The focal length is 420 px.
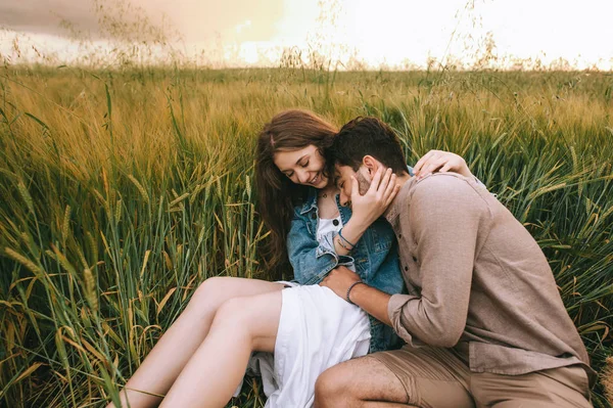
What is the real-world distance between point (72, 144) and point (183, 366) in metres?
0.97

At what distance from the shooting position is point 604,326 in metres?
1.83

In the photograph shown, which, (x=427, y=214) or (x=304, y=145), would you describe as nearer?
(x=427, y=214)

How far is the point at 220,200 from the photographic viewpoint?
198 cm

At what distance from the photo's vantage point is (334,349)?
1.60m

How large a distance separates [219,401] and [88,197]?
0.92m

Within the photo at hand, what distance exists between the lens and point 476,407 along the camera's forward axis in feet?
4.83

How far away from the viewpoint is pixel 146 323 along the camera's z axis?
5.57 ft

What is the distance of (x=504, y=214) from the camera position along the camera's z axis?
1.38m

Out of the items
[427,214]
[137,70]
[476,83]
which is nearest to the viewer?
[427,214]

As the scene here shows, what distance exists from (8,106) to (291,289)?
1.47 m

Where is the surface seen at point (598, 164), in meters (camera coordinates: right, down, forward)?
(1.48, -0.20, 2.15)

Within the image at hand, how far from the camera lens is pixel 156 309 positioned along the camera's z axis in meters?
1.73

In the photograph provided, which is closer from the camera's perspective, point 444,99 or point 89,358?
point 89,358

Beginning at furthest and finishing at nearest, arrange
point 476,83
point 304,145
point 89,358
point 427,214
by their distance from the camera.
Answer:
1. point 476,83
2. point 304,145
3. point 89,358
4. point 427,214

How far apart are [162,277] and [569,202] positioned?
2.00 metres

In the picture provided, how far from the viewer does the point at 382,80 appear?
4.05m

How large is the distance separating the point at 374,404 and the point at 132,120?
1.70m

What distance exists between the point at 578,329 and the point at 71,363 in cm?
216

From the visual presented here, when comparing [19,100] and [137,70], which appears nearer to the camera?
[19,100]

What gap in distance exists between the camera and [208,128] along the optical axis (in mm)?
2148

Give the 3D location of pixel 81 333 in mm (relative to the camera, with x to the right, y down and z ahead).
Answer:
(-760, 438, 1432)

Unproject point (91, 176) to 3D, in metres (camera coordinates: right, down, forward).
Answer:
(-0.84, -0.11, 1.65)
